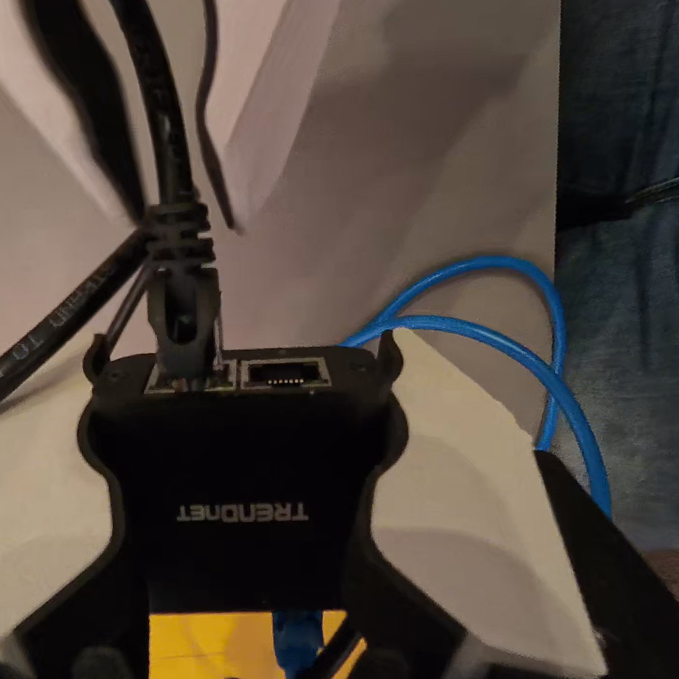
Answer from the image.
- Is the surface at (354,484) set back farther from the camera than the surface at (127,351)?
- No.
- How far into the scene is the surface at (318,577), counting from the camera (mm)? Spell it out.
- One hundred two millimetres.
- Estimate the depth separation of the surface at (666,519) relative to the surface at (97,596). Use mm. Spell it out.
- Three hundred one millimetres.
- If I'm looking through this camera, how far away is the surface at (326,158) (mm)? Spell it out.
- Two hundred sixty-six millimetres.
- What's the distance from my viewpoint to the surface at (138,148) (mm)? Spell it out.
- Two hundred fifty-six millimetres.
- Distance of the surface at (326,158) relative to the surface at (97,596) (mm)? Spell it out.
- Two hundred thirty-seven millimetres.
